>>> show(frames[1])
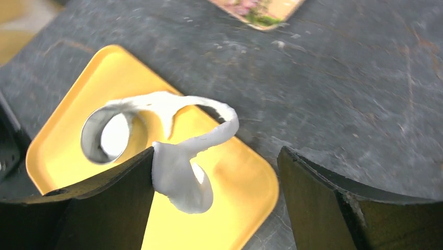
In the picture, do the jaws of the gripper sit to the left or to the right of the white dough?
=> right
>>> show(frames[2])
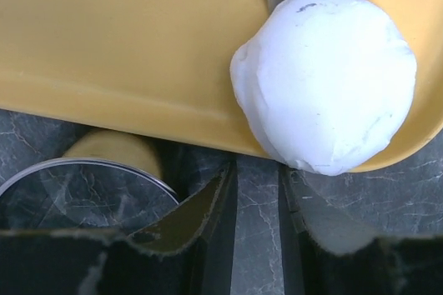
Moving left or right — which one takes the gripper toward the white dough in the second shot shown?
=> right
